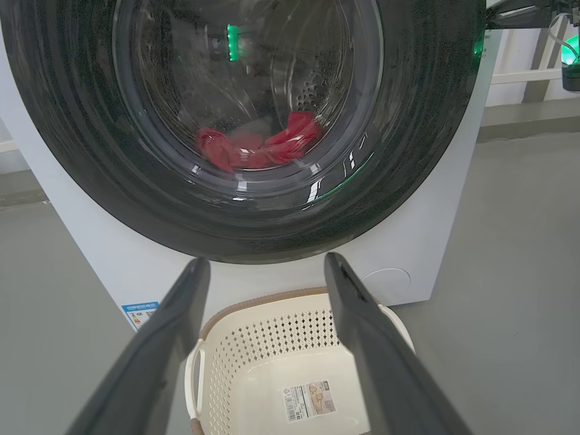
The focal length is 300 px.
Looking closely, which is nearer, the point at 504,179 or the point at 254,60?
the point at 254,60

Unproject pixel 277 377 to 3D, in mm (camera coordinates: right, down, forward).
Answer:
(-21, 270, 497)

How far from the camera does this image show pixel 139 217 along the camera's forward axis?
0.342 m

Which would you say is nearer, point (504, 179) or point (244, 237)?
point (244, 237)

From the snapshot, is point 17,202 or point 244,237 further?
point 17,202

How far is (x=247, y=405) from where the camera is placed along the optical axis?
46.8cm

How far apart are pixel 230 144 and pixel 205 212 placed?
11.8 centimetres

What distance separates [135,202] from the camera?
0.328 meters

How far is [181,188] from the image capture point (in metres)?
0.363

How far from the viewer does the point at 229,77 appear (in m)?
0.368

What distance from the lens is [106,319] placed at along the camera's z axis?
0.614 metres

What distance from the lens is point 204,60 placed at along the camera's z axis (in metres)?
0.348

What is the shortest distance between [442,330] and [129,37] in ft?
2.079

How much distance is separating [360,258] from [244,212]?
8.46 inches

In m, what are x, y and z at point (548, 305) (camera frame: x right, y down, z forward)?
(0.482, 0.165, 0.559)

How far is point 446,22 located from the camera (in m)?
0.270

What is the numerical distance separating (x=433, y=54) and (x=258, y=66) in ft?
0.651
